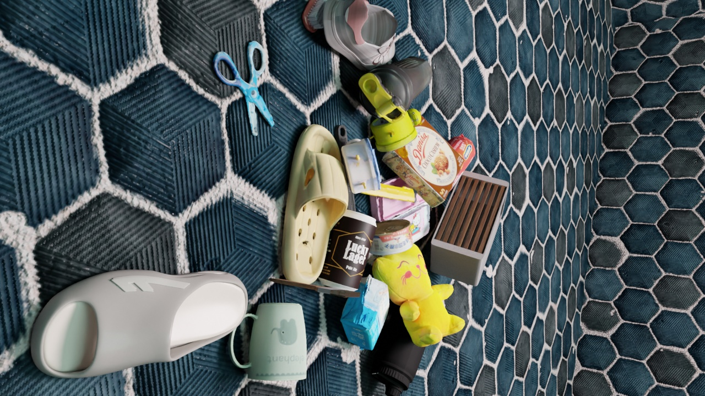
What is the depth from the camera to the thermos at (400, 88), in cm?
94.3
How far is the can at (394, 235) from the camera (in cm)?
92.0
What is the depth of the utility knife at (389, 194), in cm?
94.6
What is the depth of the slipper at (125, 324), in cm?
58.1
